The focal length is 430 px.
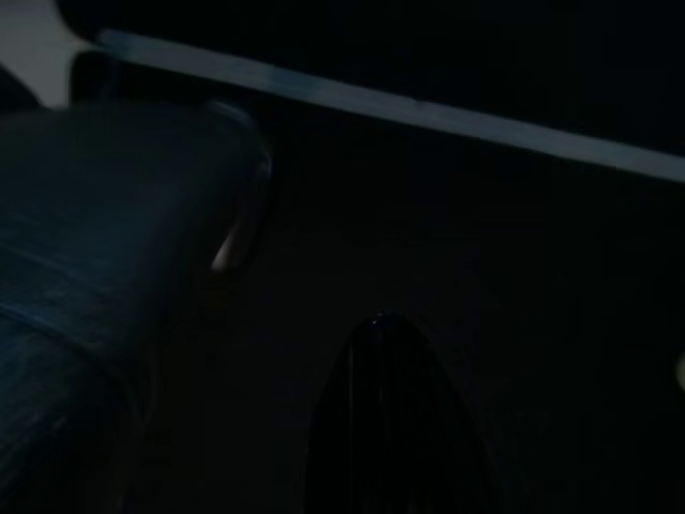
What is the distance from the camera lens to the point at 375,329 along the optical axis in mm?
94
